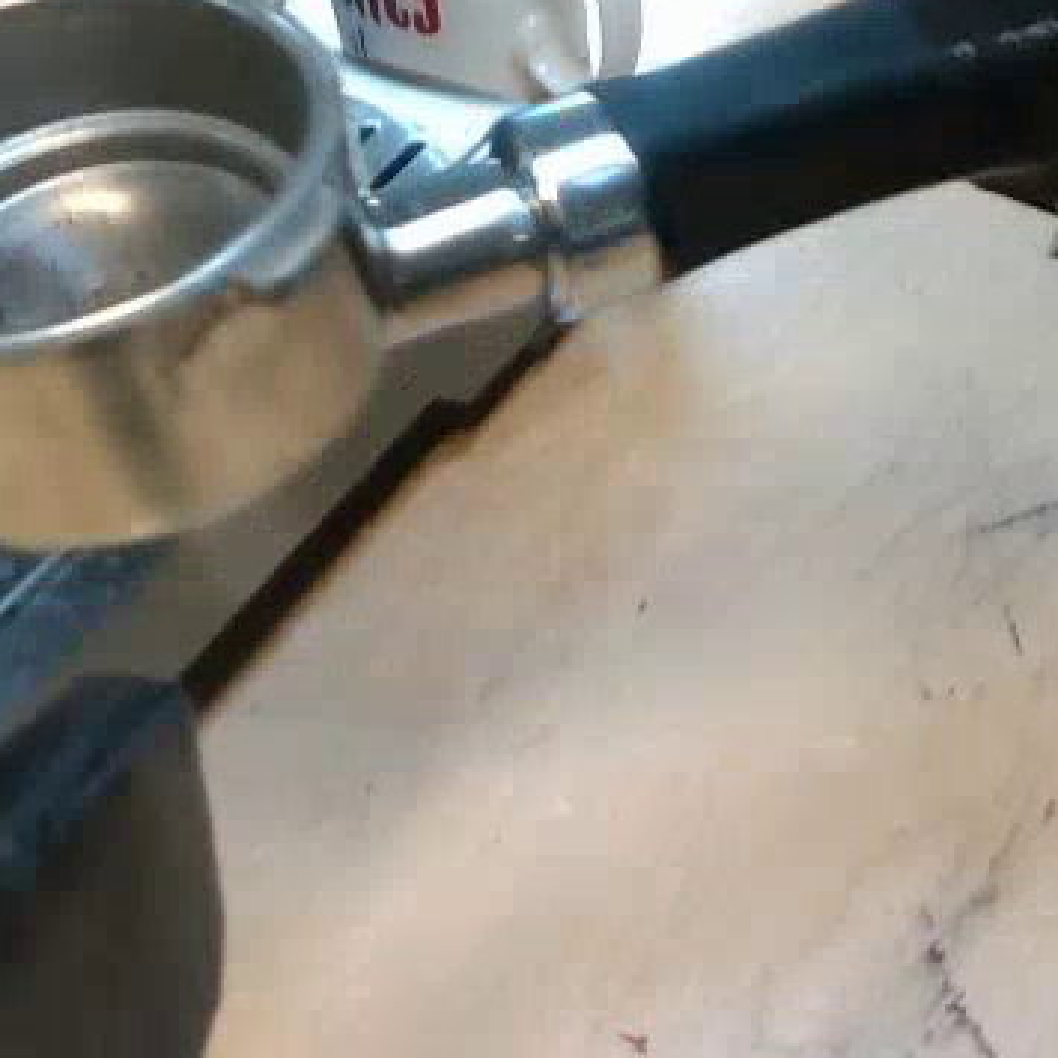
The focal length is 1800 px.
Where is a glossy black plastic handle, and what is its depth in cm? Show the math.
Pixel: (990, 58)
Endpoints: (856, 0), (927, 183)
Span in the image = sqrt((927 - 856)**2 + (183 - 0)**2) = 196 px
Real span ~ 2.5 cm
Distance = focal length * real span / span in the image = 1800 * 2.5 / 196 = 23.0 cm
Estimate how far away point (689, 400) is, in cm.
46.8
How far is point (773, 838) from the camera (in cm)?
37.2
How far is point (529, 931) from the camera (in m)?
0.36
